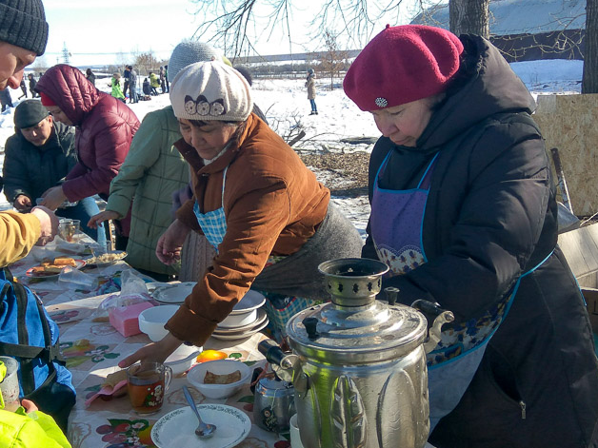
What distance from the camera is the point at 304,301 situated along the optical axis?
2.52m

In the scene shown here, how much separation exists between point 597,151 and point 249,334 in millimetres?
5606

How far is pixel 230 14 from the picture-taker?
812 centimetres

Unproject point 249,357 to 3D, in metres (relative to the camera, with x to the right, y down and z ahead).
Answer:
(-0.19, 0.51, 2.16)

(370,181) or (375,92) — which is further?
(370,181)

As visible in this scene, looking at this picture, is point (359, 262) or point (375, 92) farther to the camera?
point (375, 92)

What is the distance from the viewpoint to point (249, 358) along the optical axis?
2151 millimetres

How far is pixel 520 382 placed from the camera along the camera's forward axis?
172 centimetres

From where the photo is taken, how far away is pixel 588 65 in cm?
680

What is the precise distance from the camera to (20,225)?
5.95 feet

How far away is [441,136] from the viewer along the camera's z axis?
1663mm

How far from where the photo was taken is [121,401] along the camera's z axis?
180cm

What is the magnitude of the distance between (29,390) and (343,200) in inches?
279

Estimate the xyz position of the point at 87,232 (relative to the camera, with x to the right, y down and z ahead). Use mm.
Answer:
(-1845, 75, 4829)

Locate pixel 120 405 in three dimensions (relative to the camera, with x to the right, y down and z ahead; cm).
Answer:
(-57, 58, 177)

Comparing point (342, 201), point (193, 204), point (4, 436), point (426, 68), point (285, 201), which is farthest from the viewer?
point (342, 201)

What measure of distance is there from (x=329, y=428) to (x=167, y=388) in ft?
3.30

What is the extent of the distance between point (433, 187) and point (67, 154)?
4059 millimetres

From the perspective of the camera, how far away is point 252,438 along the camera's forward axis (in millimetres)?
1593

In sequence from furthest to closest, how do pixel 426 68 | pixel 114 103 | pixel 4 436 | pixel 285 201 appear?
pixel 114 103 → pixel 285 201 → pixel 426 68 → pixel 4 436

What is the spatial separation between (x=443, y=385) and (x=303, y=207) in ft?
2.91

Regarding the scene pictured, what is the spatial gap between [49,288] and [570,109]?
5.66m

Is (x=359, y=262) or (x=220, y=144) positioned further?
(x=220, y=144)
